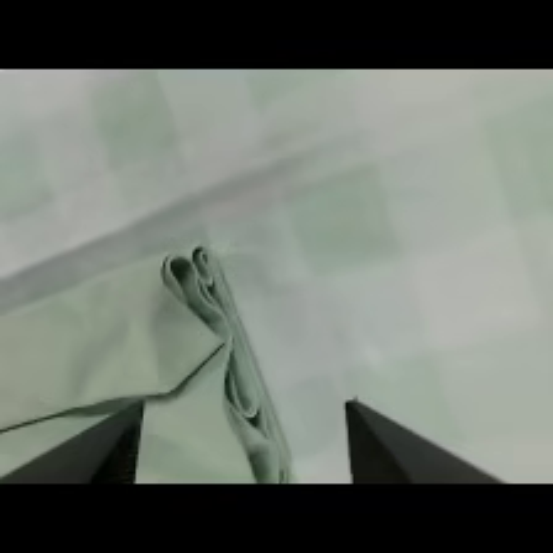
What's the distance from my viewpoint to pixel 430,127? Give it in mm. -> approximately 208 mm
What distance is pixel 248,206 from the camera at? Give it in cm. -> approximately 24.2 cm
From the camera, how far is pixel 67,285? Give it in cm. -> approximately 29.1 cm
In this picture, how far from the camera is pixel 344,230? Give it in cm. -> approximately 22.6 cm
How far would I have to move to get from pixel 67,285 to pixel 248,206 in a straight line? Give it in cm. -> approximately 10.9 cm
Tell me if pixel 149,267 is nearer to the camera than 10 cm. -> nope
